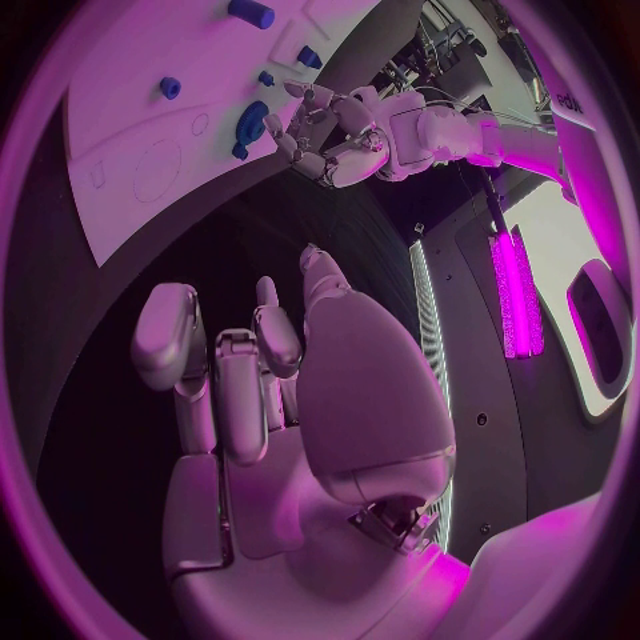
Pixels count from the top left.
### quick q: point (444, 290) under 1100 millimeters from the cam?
No

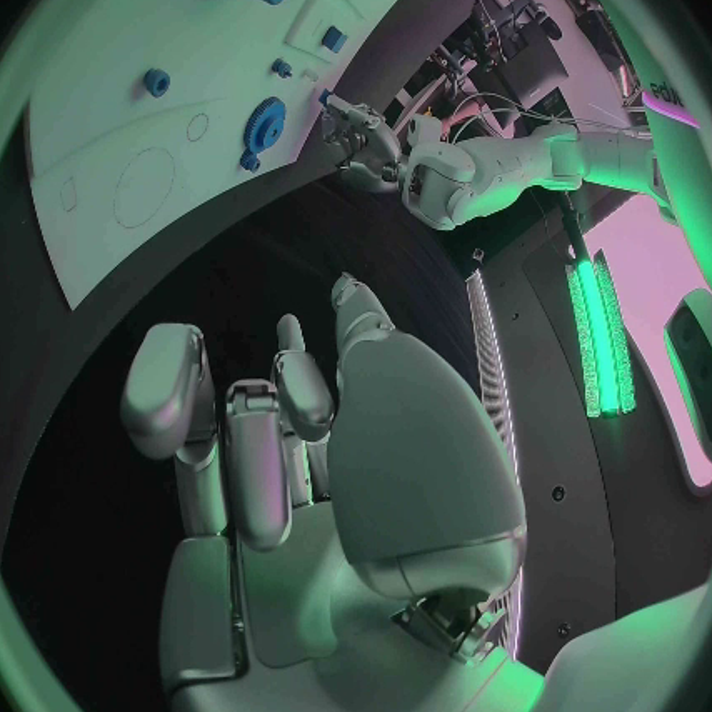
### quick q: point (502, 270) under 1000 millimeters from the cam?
No

